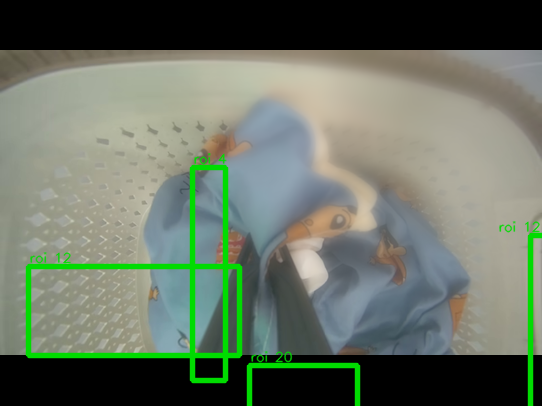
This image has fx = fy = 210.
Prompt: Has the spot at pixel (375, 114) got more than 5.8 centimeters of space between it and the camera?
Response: yes

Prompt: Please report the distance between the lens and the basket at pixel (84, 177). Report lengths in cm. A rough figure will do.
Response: 10 centimeters

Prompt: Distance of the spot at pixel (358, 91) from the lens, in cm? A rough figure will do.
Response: 9 centimeters

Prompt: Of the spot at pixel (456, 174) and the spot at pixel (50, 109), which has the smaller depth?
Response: the spot at pixel (50, 109)

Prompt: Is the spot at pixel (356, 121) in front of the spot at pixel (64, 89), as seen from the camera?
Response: no

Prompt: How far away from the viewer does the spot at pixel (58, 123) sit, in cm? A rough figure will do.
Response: 7 centimeters

